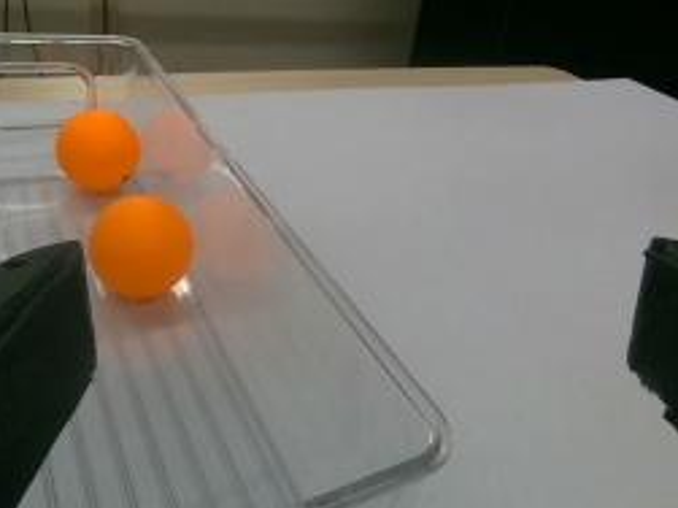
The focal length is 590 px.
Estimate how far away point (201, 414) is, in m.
0.195
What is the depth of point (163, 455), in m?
0.180
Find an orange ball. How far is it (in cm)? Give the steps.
Location: (141, 241)
Edge pixels: (141, 195), (141, 298)
Size in pixels = 298 - 195 = 103 px
Physical size ~ 3.9 cm
Depth = focal length * physical size / size in pixels = 590 * 3.9 / 103 = 22.3 cm
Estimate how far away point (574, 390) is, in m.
0.232
